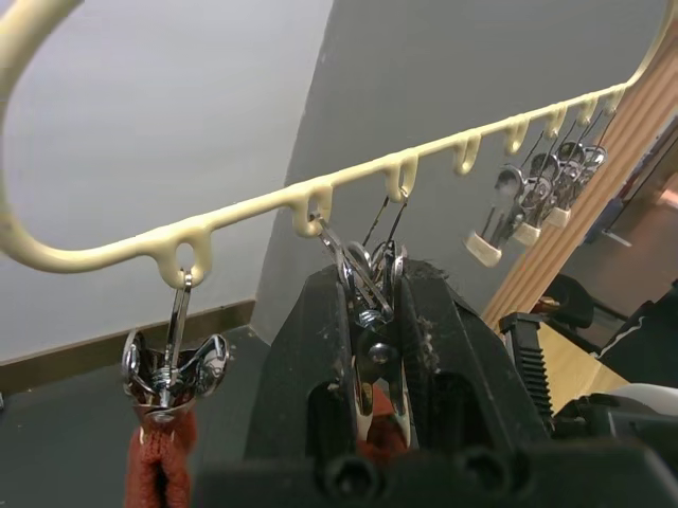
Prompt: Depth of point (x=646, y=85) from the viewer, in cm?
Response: 38.2 centimetres.

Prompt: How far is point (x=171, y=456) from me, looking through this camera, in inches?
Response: 4.4 inches.

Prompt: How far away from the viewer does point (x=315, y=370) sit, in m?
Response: 0.066 metres.

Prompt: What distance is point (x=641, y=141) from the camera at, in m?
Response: 0.394 metres.

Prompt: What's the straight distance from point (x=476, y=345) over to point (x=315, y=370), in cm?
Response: 2.8 centimetres.

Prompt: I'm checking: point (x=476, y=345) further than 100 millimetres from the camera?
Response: No.

